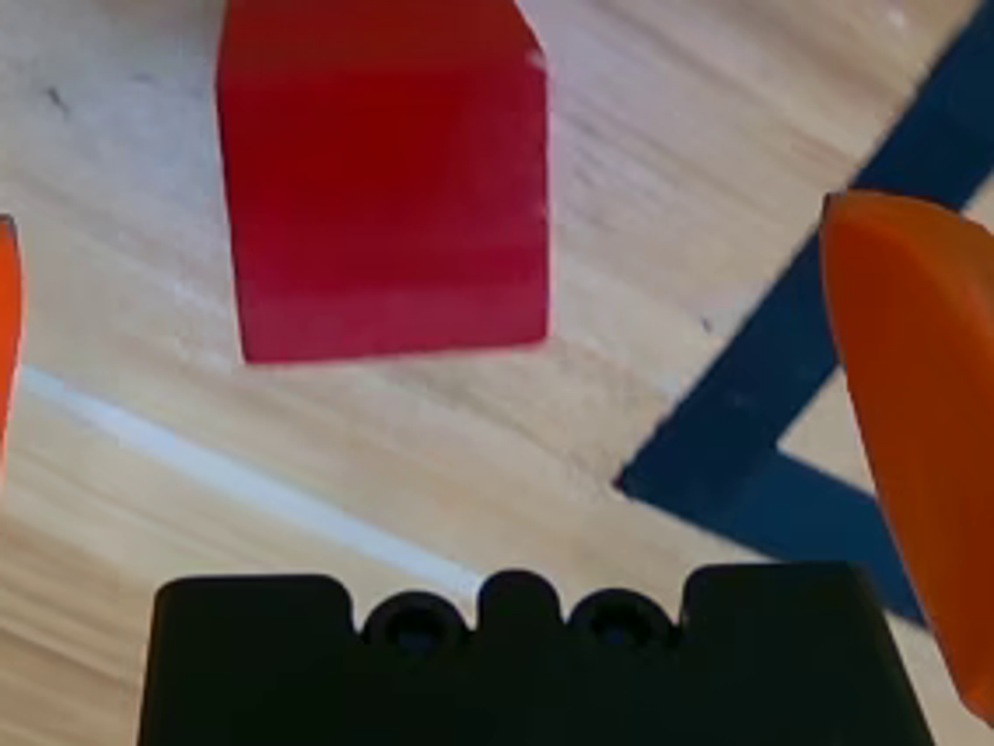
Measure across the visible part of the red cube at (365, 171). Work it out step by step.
Actual size ~ 3.9 cm
Opposite edges: (225, 182), (546, 159)
Size in the image = sqrt((546 - 225)**2 + (182 - 159)**2) = 322 px
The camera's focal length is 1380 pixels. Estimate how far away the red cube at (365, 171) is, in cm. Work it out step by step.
Depth = focal length * actual size / size in the image = 1380 * 3.9 / 322 = 16.7 cm
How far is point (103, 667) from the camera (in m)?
0.25
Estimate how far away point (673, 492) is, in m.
0.24
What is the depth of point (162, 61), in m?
0.20
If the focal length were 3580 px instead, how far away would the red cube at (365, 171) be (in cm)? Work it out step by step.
Depth = focal length * actual size / size in the image = 3580 * 3.9 / 322 = 43.4 cm
